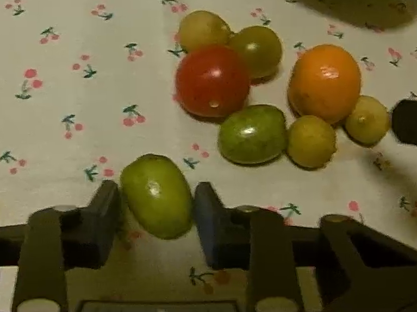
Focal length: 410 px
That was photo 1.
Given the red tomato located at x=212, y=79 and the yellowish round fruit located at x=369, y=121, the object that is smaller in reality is the yellowish round fruit.
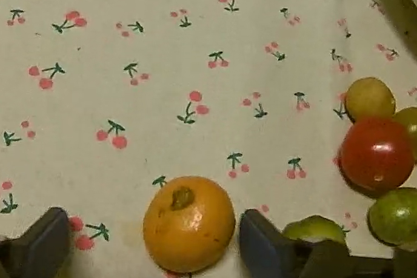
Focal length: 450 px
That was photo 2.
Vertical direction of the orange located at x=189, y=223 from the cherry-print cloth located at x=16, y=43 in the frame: down
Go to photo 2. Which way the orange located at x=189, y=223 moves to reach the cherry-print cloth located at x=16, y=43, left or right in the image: left.
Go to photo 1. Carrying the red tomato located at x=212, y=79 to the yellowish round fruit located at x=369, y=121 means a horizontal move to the right in the frame.
